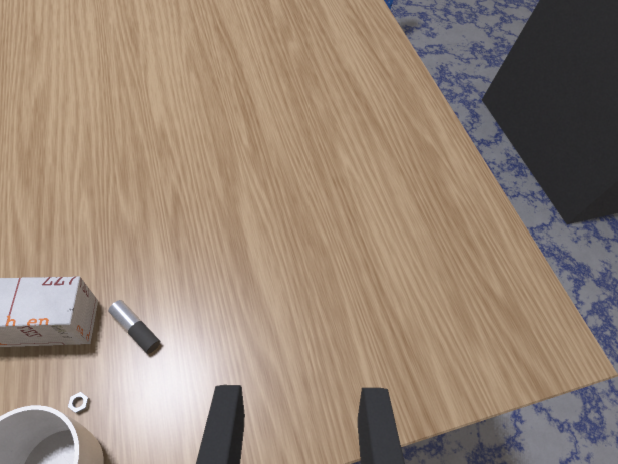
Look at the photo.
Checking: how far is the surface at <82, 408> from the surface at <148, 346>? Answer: Approximately 8.0 centimeters
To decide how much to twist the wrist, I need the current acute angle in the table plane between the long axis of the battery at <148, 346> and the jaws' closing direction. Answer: Approximately 41°
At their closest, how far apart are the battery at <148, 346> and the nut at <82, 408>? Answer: Approximately 6.5 centimeters
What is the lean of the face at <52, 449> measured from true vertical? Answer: Approximately 90°
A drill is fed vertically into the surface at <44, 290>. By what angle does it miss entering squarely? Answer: Approximately 0°
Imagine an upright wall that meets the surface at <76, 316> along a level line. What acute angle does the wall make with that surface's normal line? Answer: Approximately 89°
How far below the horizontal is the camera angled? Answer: Approximately 59°
